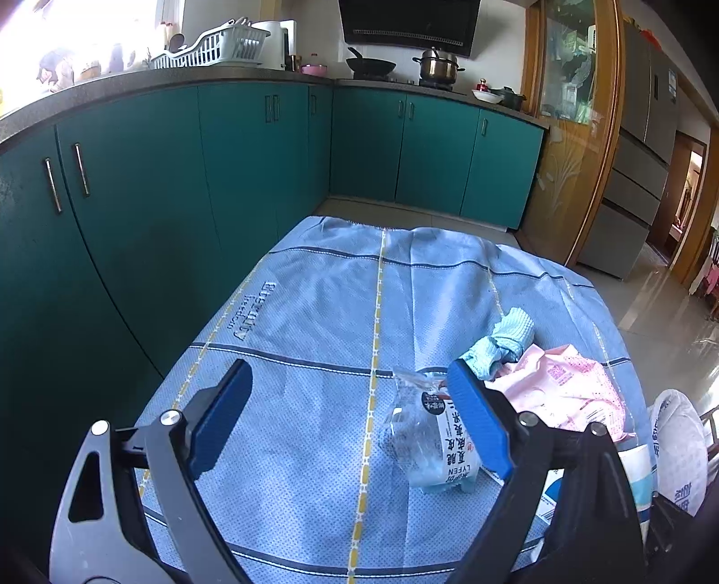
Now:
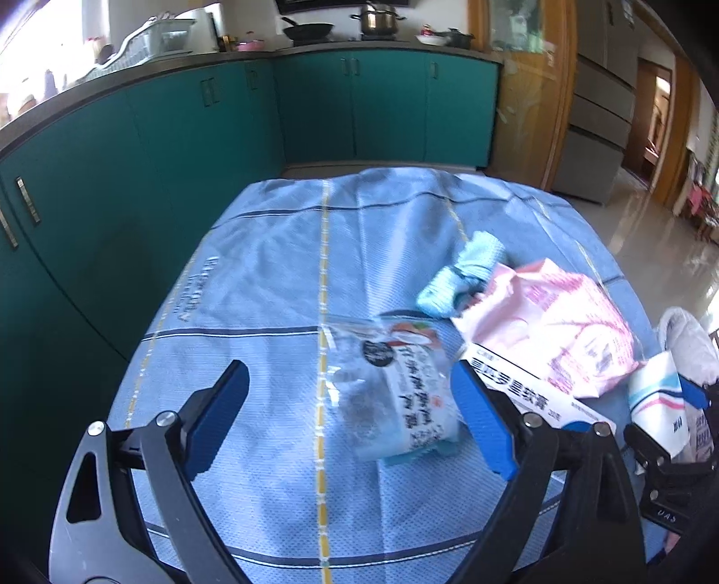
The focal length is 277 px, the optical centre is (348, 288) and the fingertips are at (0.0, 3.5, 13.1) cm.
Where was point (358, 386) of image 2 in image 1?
[405, 427]
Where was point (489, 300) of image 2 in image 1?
[519, 372]
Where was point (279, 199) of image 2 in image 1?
[339, 240]
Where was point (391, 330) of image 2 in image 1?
[440, 385]
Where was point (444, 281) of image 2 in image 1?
[483, 349]
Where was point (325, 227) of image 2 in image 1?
[380, 278]
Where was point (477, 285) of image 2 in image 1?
[507, 355]
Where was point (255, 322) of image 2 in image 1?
[311, 355]
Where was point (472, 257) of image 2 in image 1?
[505, 330]
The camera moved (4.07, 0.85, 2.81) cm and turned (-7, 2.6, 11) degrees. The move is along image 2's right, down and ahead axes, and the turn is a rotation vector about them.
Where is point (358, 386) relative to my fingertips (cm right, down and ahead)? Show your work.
In image 1: (405, 427)
Lens distortion: too large to triangulate
Depth by eye ≈ 12.3 cm
Right of the camera ≈ 0.5 cm
Down from the camera ≈ 4.6 cm
From the fingertips = (right, down, depth) − fingertips = (0.5, 4.6, 12.3) − (0.0, 3.5, 13.1) = (0.5, 1.1, -0.8) cm
Between the fingers? yes
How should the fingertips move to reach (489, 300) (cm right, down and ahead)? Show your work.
In image 1: (519, 372)
Lens distortion: too large to triangulate
Depth by eye ≈ 14.8 cm
Right of the camera ≈ 8.3 cm
Down from the camera ≈ 0.7 cm
From the fingertips = (right, down, depth) − fingertips = (8.3, 0.7, 14.8) − (0.0, 3.5, 13.1) = (8.3, -2.8, 1.7) cm
Between the fingers? no
